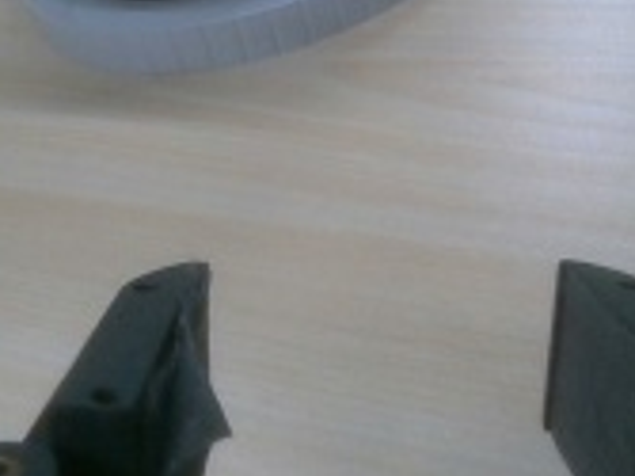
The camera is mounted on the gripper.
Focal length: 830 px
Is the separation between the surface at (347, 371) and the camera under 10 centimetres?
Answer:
No.
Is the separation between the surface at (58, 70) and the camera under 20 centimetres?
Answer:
No.
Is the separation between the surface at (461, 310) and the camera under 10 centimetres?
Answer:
No.
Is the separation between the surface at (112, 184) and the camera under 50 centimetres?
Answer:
Yes.
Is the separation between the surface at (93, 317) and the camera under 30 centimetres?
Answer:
Yes.
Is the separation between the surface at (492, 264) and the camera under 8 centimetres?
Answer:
No.
